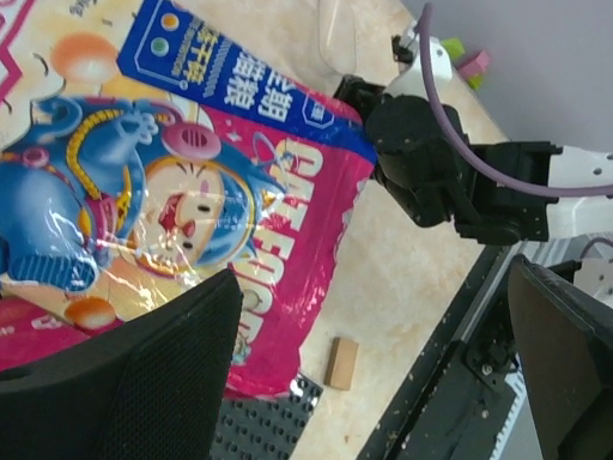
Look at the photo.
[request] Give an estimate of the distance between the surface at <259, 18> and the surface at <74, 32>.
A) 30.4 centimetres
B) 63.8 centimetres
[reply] A
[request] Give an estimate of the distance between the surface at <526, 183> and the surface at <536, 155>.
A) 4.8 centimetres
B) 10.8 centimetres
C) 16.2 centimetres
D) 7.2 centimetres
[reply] A
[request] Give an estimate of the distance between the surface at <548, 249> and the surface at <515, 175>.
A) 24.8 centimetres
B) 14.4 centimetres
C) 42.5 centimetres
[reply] C
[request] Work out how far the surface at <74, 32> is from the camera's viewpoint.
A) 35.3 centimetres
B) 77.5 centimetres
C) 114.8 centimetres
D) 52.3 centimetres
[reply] A
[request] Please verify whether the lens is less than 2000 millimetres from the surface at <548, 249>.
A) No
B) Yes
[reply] B
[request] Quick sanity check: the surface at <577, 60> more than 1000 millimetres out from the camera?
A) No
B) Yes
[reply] A
